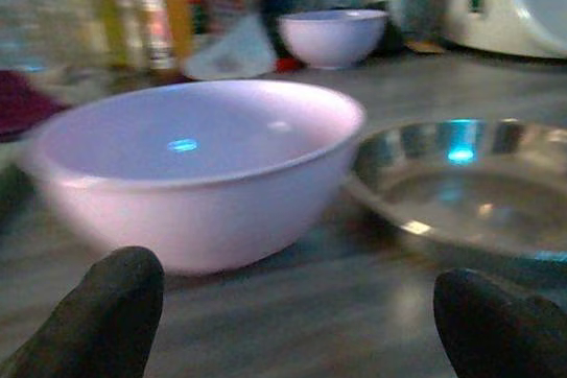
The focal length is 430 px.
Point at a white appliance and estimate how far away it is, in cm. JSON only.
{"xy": [537, 28], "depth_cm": 48.0}
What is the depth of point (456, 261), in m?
0.178
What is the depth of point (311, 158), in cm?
14.2
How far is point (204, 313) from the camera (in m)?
0.173
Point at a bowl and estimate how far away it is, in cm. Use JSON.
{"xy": [328, 39], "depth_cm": 52.6}
